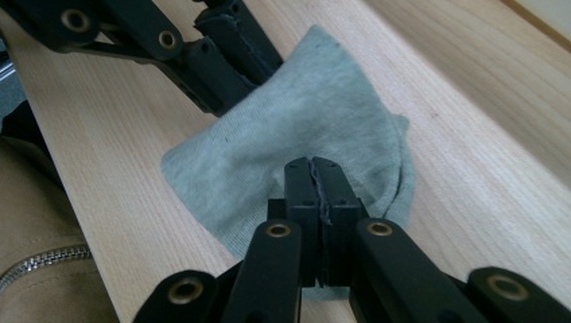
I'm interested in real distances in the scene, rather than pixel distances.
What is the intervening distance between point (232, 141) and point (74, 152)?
10.4cm

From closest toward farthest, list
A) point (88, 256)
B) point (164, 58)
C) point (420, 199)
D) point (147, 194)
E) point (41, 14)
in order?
point (41, 14) < point (164, 58) < point (420, 199) < point (147, 194) < point (88, 256)

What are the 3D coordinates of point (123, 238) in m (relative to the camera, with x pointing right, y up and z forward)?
(-0.074, -0.036, 0.133)

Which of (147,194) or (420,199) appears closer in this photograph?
(420,199)

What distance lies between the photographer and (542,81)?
0.120 metres

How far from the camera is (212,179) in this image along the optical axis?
0.102 metres

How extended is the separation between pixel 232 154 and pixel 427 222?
0.079 m

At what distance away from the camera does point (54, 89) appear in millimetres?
163

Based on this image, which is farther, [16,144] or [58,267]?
[16,144]

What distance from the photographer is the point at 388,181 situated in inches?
3.82

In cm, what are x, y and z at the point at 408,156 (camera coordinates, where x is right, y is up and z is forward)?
(4.4, 0.2, 10.3)

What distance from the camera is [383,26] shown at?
13.9 cm

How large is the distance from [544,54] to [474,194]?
2.70 inches

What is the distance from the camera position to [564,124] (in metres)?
0.115

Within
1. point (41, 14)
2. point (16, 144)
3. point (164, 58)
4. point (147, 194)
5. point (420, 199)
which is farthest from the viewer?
point (16, 144)

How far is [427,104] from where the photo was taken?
0.126 meters

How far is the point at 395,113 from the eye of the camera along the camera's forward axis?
0.416 ft

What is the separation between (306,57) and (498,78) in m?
0.087

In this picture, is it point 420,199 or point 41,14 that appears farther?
point 420,199

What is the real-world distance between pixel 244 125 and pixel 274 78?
0.020 m

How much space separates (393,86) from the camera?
130mm

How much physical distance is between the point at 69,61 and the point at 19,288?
124mm

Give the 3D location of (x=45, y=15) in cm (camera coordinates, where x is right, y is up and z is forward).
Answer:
(-5.4, 3.3, 6.6)
